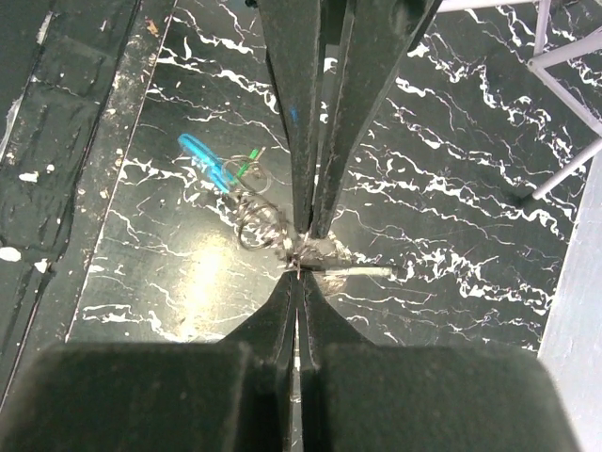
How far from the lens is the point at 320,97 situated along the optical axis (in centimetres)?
10.6

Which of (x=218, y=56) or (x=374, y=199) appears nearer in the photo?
(x=218, y=56)

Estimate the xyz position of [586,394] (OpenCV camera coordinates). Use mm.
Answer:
(440, 253, 563)

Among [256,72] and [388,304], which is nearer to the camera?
[256,72]

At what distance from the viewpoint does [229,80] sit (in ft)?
1.34

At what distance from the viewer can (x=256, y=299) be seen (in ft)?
1.45

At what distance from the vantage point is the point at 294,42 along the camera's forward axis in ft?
0.32

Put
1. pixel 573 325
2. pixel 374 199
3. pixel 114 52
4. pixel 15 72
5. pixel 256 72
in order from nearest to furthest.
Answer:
pixel 15 72 < pixel 114 52 < pixel 256 72 < pixel 374 199 < pixel 573 325

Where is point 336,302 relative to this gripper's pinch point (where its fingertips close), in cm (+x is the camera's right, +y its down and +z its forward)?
(4.7, 7.5, 33.2)

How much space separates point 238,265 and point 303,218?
1.019 feet

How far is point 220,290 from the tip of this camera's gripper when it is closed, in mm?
295

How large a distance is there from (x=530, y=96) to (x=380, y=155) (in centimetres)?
29.8

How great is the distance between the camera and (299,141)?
11.4cm

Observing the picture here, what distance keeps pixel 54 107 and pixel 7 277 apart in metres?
0.17

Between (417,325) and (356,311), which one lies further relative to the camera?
(417,325)

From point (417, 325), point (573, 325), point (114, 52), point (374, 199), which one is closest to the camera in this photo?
point (114, 52)

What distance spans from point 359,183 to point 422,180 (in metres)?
0.10

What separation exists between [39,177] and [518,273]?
0.67 m

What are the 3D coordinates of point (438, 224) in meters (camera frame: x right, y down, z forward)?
(0.199, -0.007, 0.532)

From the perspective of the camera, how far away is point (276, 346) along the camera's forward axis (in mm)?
75

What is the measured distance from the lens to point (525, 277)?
1.992ft

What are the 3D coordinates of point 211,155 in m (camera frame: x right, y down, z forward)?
(-0.100, -0.082, 0.409)

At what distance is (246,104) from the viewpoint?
0.42 metres

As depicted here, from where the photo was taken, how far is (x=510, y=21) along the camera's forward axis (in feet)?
1.81

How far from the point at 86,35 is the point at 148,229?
200 millimetres

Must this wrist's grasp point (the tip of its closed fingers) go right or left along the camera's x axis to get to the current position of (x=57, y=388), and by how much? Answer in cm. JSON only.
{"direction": "left", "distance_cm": 1.9}

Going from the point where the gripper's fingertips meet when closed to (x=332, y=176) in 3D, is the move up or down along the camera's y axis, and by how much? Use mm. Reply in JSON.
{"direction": "up", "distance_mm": 37}
